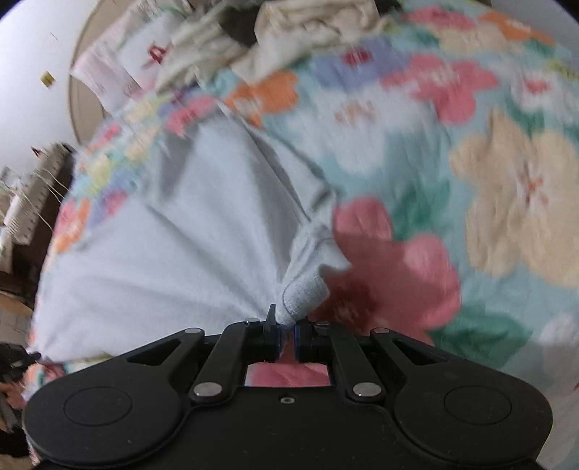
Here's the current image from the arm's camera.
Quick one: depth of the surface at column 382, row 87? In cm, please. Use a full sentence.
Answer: Seen from the camera, the surface at column 382, row 87 lies at a depth of 26.4 centimetres.
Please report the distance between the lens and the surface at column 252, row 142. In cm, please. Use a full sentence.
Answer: Looking through the camera, the surface at column 252, row 142 is about 27.6 centimetres away.
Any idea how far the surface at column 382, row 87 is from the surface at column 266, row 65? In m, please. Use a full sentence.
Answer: The distance from the surface at column 382, row 87 to the surface at column 266, row 65 is 0.233 metres.
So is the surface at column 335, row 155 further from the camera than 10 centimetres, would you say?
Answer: Yes
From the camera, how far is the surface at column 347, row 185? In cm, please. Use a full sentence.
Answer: The range from the camera to the surface at column 347, row 185 is 21.2 centimetres.
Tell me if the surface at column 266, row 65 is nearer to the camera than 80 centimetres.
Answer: Yes
